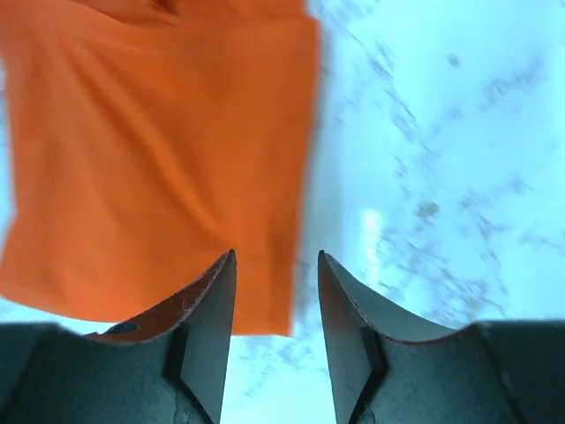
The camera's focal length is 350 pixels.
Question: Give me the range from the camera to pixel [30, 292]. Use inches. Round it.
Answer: Close to 8 in.

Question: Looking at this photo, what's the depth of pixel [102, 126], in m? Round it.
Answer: 0.20 m from the camera.

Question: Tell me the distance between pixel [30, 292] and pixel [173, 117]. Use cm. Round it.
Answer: approx 14 cm

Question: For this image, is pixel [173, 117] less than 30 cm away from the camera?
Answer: yes

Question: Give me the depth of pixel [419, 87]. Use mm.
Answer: Depth: 190 mm.

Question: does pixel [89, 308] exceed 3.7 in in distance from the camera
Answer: yes

